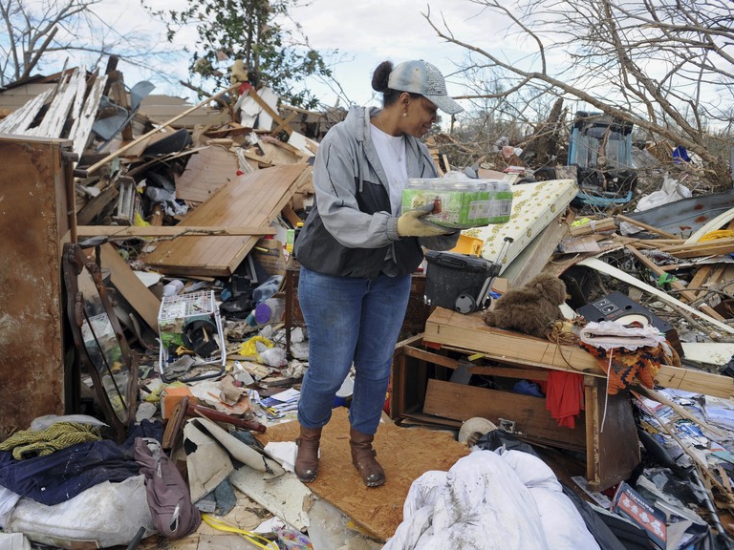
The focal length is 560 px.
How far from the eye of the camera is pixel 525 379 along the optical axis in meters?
3.28

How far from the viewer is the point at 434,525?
1.61 meters

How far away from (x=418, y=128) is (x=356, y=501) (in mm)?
1623

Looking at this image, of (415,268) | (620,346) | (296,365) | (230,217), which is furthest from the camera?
(230,217)

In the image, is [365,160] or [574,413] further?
[574,413]

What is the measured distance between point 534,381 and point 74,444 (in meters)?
2.43

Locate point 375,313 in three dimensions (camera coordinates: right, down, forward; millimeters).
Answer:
(34, 162, 2343)

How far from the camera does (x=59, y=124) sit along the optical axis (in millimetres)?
6121

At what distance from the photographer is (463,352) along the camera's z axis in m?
3.39

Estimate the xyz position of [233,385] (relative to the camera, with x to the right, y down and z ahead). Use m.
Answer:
(-0.92, 0.76, 3.83)

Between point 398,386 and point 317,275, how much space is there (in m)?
1.41

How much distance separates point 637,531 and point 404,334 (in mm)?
2179

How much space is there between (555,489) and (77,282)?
2.40m

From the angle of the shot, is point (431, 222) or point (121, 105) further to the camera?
point (121, 105)

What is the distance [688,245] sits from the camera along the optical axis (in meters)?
5.73

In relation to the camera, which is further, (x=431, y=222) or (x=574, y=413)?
(x=574, y=413)

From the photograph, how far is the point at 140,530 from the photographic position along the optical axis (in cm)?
223

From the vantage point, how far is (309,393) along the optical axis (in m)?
2.43

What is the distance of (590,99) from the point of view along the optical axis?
6453mm

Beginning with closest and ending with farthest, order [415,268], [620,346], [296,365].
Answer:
[415,268], [620,346], [296,365]

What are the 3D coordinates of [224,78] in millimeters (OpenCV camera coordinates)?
(-3763, -5173, 14691)

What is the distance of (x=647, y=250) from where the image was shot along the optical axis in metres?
5.93

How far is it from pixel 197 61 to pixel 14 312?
45.6 feet
